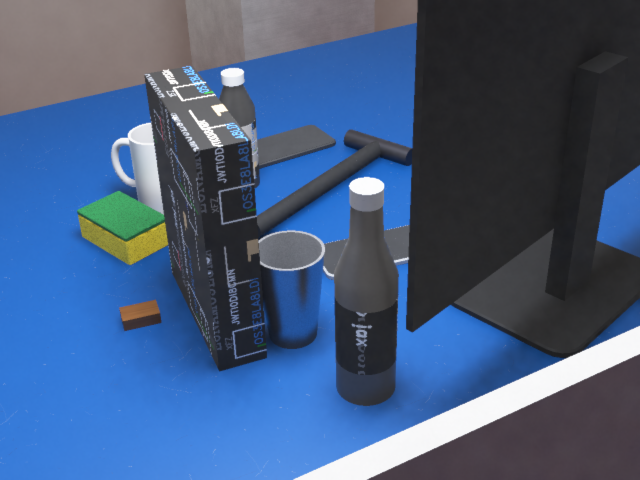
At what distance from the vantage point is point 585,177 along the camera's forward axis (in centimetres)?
90.5

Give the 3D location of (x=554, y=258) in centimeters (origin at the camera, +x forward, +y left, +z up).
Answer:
(97.3, -25.8, -2.0)

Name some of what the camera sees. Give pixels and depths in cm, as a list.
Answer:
- block (140,315): 97.8 cm
- box (209,213): 81.6 cm

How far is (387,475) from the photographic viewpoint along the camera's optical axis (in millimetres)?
487

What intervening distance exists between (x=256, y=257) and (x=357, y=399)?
0.560ft

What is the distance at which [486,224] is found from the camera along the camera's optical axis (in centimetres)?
84.3

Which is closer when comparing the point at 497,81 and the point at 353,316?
the point at 497,81

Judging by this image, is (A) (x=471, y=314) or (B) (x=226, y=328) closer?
(B) (x=226, y=328)

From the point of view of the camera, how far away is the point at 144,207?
112.2 centimetres

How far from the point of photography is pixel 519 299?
992 mm

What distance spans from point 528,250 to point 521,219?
0.19 metres

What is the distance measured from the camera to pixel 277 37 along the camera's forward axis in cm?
228.1

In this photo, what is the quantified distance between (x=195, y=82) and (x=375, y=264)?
0.919 feet

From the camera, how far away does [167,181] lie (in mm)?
947

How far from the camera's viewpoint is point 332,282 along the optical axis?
104.6cm

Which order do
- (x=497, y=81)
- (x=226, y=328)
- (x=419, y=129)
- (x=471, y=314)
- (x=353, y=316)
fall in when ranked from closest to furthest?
(x=419, y=129), (x=497, y=81), (x=353, y=316), (x=226, y=328), (x=471, y=314)

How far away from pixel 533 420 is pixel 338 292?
306 millimetres

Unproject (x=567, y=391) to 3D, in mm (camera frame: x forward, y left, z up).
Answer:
(539, -151, -92)
